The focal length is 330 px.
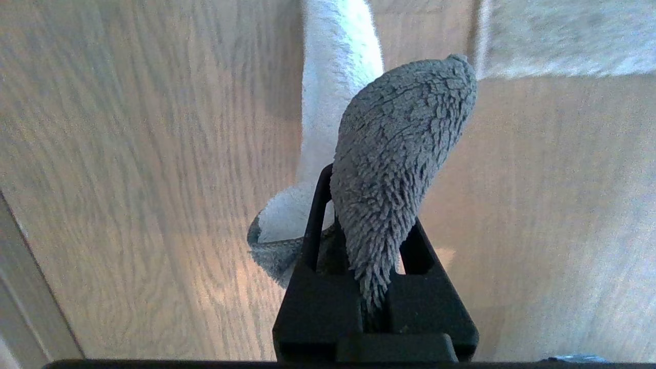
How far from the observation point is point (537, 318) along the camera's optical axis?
1.428ft

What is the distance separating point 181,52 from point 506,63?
0.259 metres

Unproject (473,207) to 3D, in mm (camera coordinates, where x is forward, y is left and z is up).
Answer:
(346, -151, -17)

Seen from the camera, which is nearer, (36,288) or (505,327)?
(36,288)

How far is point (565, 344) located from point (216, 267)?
482mm

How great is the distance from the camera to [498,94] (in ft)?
0.962

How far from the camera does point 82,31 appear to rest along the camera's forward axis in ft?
0.755

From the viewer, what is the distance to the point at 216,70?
256mm

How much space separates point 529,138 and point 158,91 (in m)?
0.328

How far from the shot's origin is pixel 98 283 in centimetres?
32.6

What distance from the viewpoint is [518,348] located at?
0.458m

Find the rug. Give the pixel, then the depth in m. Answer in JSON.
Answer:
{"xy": [564, 40], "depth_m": 0.271}

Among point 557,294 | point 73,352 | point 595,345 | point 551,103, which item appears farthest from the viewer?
point 595,345

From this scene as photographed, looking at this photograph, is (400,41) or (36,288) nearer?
(400,41)

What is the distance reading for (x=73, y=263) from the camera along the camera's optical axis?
31.2cm

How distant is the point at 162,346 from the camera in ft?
1.225

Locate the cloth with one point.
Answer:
(400, 154)

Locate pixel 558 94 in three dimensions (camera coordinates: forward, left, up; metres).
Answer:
(0.298, -0.207, 0.087)

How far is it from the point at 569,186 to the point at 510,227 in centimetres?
7.2
